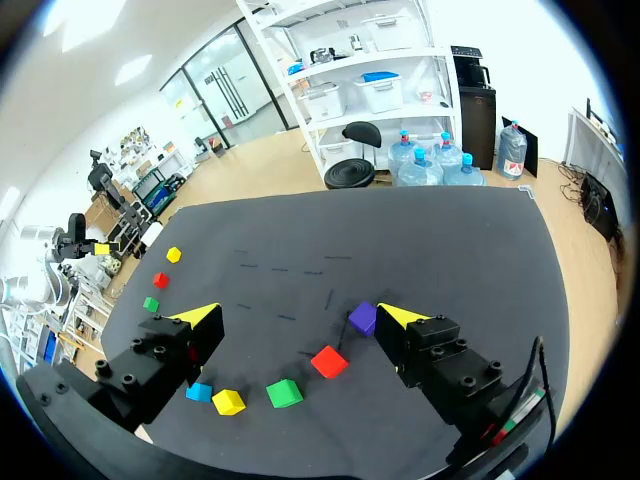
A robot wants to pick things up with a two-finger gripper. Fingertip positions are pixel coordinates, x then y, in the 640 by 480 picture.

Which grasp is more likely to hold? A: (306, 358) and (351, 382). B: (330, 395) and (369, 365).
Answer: A

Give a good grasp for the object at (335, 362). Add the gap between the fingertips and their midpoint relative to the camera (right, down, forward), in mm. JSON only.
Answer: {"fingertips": [[317, 377], [347, 350]], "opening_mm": 52, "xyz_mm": [35, 163, 223]}

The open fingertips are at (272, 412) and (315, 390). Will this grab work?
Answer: Yes

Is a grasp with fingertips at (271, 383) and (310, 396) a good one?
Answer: Yes

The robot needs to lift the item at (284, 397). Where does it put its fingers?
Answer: [[278, 372], [301, 415]]

